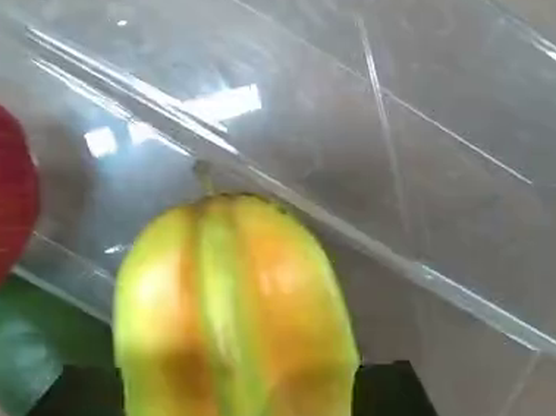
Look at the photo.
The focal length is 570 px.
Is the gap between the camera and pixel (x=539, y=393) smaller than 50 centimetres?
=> yes
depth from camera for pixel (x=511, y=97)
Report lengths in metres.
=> About 0.311 metres from the camera.
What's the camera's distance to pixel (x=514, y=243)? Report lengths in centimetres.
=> It's 32.1 centimetres away.
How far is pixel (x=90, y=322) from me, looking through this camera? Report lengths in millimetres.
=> About 239 millimetres.
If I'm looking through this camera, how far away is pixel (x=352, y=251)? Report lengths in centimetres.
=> Approximately 31.5 centimetres.
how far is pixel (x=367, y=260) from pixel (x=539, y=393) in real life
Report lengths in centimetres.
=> It's about 13.3 centimetres.
